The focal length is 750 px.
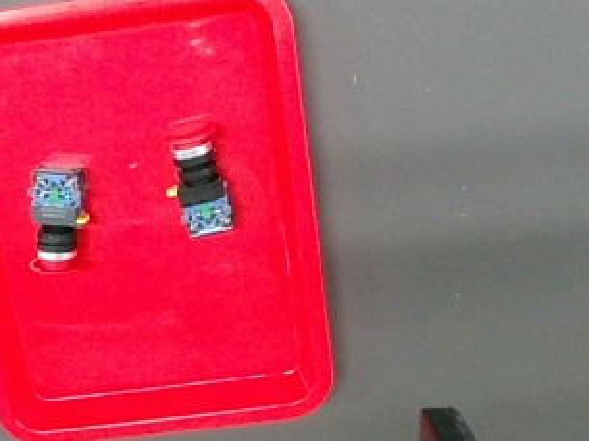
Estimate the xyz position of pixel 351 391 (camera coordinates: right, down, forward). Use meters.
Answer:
(0.045, 0.138, 0.616)

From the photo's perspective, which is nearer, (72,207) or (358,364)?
(72,207)

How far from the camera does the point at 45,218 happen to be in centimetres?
52.8

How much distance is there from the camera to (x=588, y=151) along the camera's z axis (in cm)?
56.4

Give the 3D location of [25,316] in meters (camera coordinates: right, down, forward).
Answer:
(-0.212, 0.075, 0.580)

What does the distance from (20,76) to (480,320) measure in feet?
1.302

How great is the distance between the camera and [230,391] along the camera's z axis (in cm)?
60.2

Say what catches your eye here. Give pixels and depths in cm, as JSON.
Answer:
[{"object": "red tray", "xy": [131, 324], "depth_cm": 58.8}]

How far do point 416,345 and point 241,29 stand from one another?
0.928ft

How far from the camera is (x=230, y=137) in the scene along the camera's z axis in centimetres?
54.6

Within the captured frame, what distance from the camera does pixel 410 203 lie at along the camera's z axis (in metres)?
0.569

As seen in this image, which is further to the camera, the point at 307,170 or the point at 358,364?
the point at 358,364

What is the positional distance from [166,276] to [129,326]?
0.171ft

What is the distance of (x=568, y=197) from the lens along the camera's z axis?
57.4 centimetres

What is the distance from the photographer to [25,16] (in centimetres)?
49.3

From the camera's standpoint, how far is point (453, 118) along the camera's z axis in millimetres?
551

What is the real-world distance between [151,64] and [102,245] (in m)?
0.144

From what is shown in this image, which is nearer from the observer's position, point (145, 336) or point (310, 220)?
point (310, 220)
